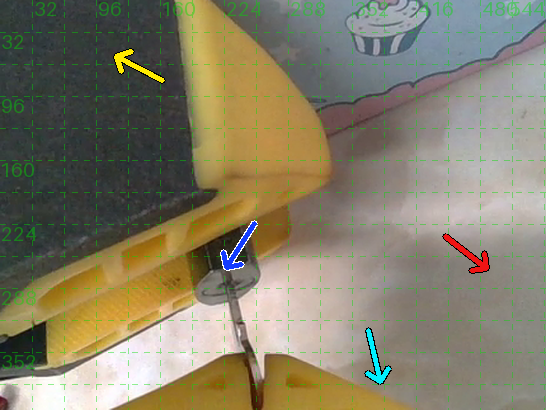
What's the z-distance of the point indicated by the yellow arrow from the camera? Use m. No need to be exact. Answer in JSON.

{"estimate_m": 0.07}

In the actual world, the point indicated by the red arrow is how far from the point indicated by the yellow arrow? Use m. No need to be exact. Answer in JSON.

{"estimate_m": 0.09}

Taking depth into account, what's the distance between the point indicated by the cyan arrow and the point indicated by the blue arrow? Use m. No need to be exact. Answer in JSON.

{"estimate_m": 0.05}

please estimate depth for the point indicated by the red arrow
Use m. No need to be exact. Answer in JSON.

{"estimate_m": 0.11}

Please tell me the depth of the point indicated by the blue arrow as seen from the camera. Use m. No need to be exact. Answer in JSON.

{"estimate_m": 0.09}

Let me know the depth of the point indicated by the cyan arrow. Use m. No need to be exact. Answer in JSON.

{"estimate_m": 0.11}

